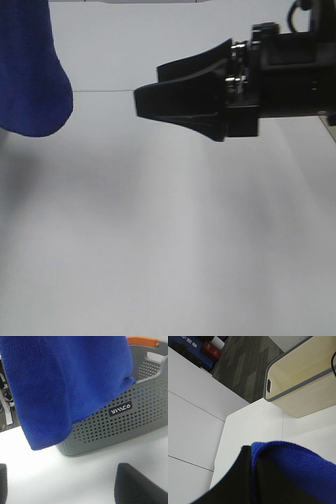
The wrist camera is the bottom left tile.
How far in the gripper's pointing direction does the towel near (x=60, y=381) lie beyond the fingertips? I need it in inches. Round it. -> Looks like 4 in.
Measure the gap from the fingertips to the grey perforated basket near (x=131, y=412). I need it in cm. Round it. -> Distance is 41 cm.
